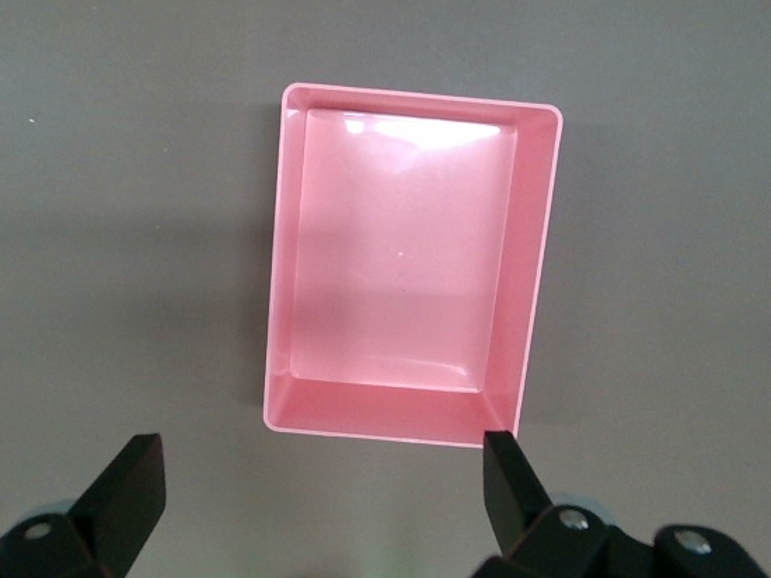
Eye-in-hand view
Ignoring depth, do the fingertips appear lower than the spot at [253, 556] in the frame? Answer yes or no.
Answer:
no
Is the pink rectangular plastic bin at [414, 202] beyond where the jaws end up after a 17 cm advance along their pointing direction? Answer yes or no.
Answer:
yes
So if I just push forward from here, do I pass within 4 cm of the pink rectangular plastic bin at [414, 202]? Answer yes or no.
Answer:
no
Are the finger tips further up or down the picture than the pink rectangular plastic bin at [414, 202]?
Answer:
down
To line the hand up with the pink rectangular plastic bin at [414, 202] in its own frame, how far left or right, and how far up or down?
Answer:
7.3 cm right and 5.5 cm up
